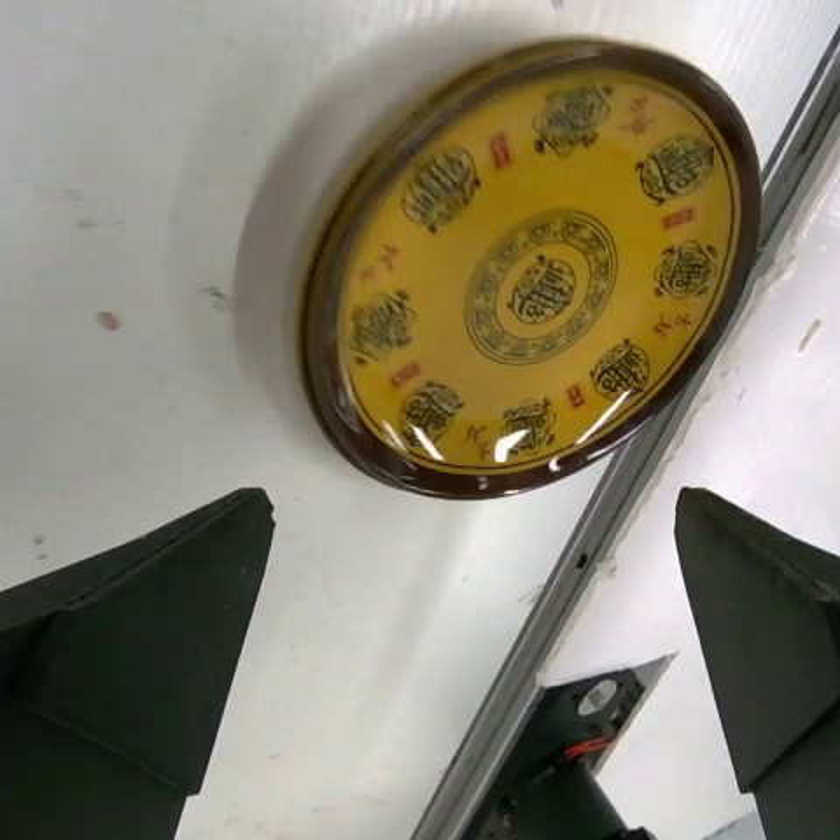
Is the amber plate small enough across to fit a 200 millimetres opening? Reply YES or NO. YES
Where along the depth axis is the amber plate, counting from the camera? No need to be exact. roughly 210 millimetres
